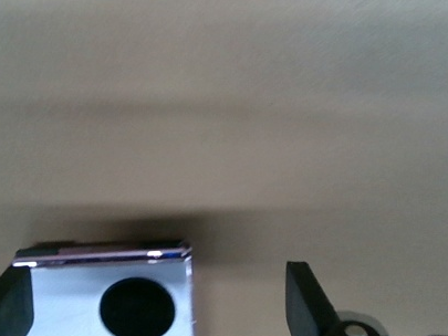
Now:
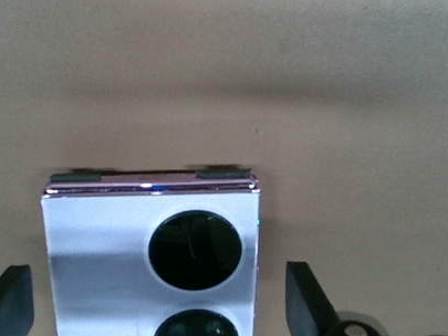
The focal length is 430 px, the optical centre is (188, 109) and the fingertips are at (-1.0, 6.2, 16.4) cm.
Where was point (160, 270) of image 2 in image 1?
[110, 326]
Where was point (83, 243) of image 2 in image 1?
[46, 305]
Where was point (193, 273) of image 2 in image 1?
[137, 328]
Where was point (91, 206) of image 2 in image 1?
[50, 276]
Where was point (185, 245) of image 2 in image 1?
[129, 305]
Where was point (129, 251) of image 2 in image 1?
[83, 312]
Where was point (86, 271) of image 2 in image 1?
[48, 329]
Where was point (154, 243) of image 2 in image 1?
[104, 304]
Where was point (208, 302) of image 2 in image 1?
out of view
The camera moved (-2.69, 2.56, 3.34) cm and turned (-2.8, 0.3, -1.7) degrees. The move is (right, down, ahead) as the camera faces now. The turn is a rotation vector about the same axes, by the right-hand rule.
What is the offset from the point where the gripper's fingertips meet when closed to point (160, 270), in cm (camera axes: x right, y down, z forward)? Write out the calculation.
Same point in image 1: (110, 326)
Lens distortion: small
Without the rotation = (110, 326) rotated by (2.8, -0.3, 1.7) degrees = (104, 298)
Disparity in x = 104 − 160 = -56 px
Pixels from centre = 104 − 188 = -84 px
Depth = (focal length × move right − pixels from centre × move ahead) ÷ disparity = (430 × (-2.69) − (-84) × 3.34) ÷ (-56) = (-1156.7 − (-280.56)) ÷ (-56) = -876.14 ÷ (-56) = 15.6 cm
Right of the camera = (x − centre x) × depth ÷ focal length = (160 − 188) × 15.6 ÷ 430 = -1.0 cm
Down from the camera = (y − centre y) × depth ÷ focal length = (270 − 109) × 15.6 ÷ 430 = 5.8 cm
From the fingertips = (right, down, depth) − fingertips = (-1.0, 5.8, 15.6) − (-1.0, 6.2, 16.4) = (0.0, -0.4, -0.8) cm
Between the fingers? yes
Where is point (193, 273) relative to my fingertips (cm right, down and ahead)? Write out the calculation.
Same point in image 1: (137, 328)
Lens distortion: small
Without the rotation = (137, 328) rotated by (2.8, -0.3, 1.7) degrees = (130, 301)
Disparity in x = 130 − 193 = -63 px
Pixels from centre = 130 − 188 = -58 px
Depth = (focal length × move right − pixels from centre × move ahead) ÷ disparity = (430 × (-2.69) − (-58) × 3.34) ÷ (-63) = (-1156.7 − (-193.72)) ÷ (-63) = -962.98 ÷ (-63) = 15.3 cm
Right of the camera = (x − centre x) × depth ÷ focal length = (193 − 188) × 15.3 ÷ 430 = 0.2 cm
Down from the camera = (y − centre y) × depth ÷ focal length = (273 − 109) × 15.3 ÷ 430 = 5.8 cm
From the fingertips = (right, down, depth) − fingertips = (0.2, 5.8, 15.3) − (-1.0, 6.2, 16.4) = (1.2, -0.4, -1.1) cm
Between the fingers? yes
